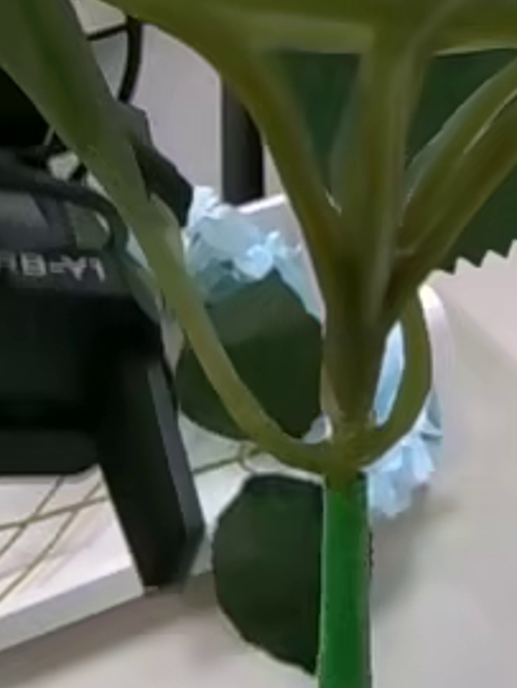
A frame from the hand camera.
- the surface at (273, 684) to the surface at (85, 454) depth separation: 9 inches
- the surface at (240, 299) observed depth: 22 inches
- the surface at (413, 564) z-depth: 23 inches
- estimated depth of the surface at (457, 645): 20 inches
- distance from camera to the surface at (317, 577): 21 inches
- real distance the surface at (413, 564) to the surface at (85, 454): 13 inches
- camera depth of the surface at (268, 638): 21 inches
